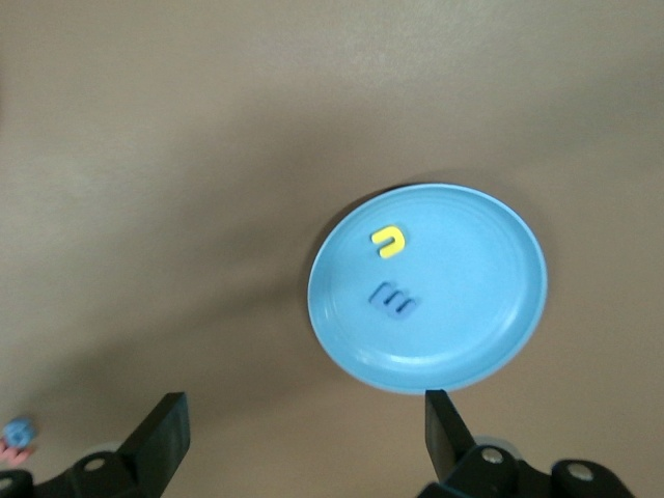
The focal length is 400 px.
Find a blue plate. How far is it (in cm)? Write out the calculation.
Location: (427, 296)
Endpoints: (308, 288), (546, 288)
Size in the image = 546 − 308 = 238 px
Physical size ≈ 19.4 cm
Depth = focal length × physical size / size in the image = 400 × 19.4 / 238 = 32.6 cm
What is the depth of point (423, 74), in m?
0.292
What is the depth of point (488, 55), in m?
0.285
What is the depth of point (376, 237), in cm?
33.0
